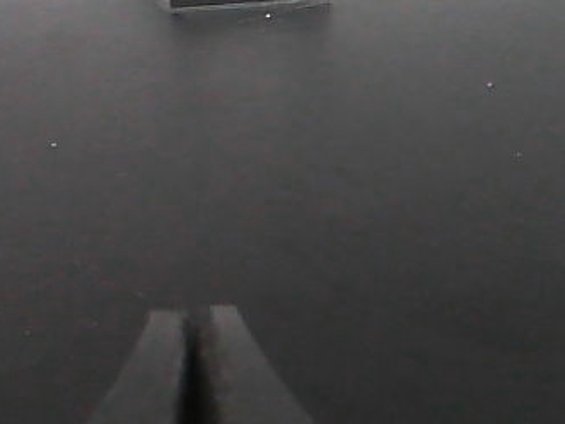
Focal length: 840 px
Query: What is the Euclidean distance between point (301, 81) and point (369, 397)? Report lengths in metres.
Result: roughly 0.308 m
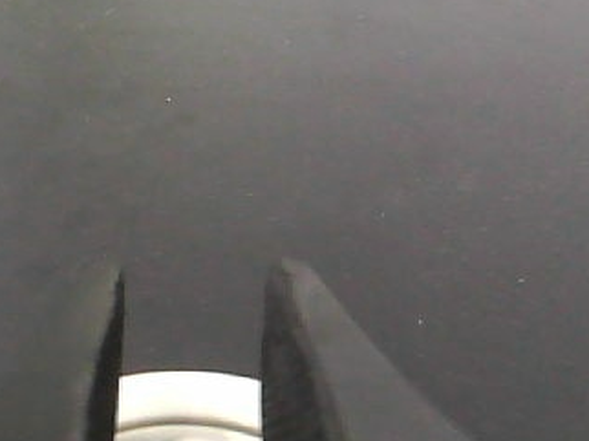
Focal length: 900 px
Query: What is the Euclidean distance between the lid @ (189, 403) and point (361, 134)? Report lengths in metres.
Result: roughly 0.232 m
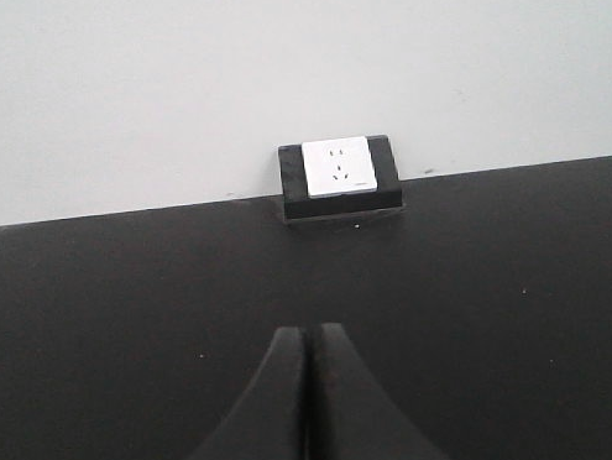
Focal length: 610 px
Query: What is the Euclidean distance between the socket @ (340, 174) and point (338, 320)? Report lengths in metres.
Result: roughly 0.262 m
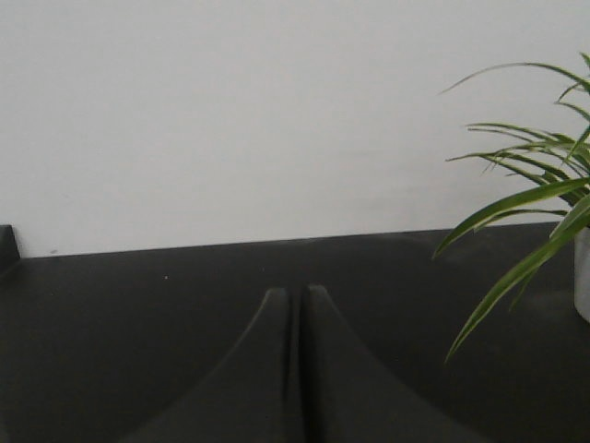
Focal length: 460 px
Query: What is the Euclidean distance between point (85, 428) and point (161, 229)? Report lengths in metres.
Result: roughly 0.445 m
